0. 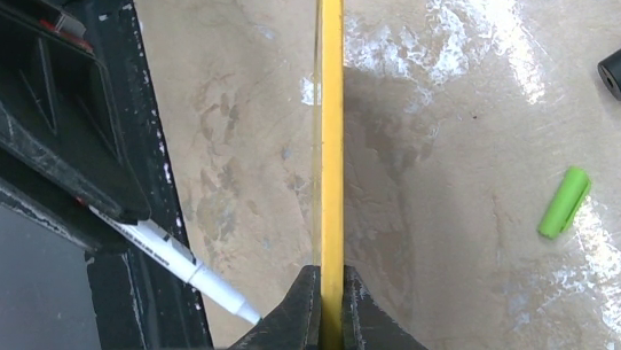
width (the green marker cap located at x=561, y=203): 1.6cm.
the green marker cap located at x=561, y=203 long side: 4.3cm.
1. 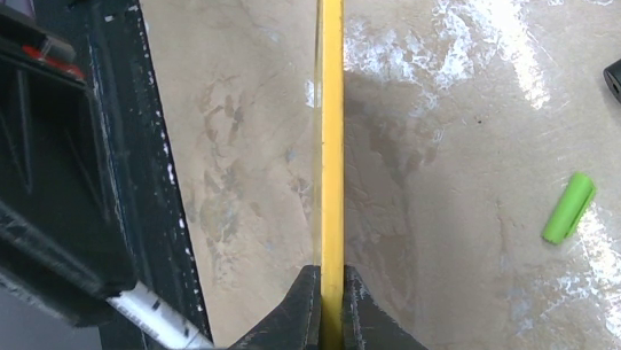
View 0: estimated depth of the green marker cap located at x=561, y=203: 25.6cm.
